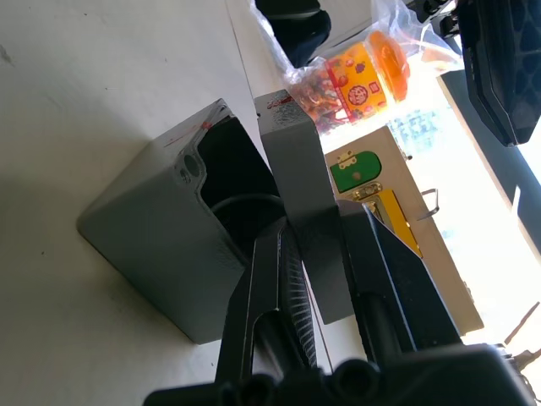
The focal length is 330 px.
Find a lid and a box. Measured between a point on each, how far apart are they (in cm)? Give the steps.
Lid: pixel (297, 190), depth: about 9.0 cm
Box: pixel (161, 246), depth: about 10.2 cm
Difference across the image: about 4.4 cm
Depth difference = 10.2 - 9.0 = 1.2 cm
Total distance = sqrt(difference across the image^2 + depth difference^2) = sqrt(4.4^2 + 1.2^2) = 4.6 cm
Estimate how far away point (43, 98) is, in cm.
10.8
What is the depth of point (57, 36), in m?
0.125
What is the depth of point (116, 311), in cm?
10.2
